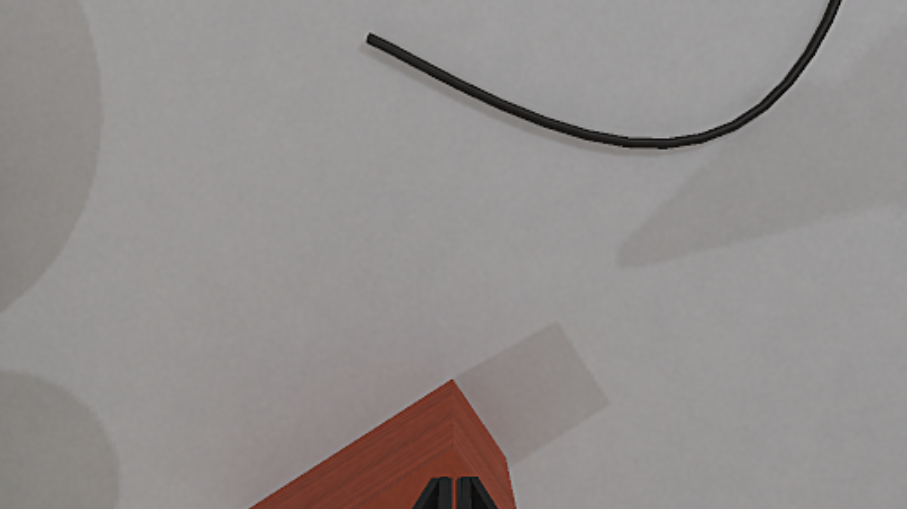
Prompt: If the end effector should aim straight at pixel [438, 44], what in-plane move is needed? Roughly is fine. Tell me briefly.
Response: Move the gripper 5 mm to the left and 105 mm up.

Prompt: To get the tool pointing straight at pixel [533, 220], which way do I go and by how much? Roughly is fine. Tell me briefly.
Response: Adjust 28 mm to the right and 44 mm up.

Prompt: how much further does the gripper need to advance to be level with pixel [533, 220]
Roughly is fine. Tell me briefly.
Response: Around 92 mm forward.

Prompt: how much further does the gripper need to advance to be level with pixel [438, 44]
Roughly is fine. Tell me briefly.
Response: Roughly 96 mm.

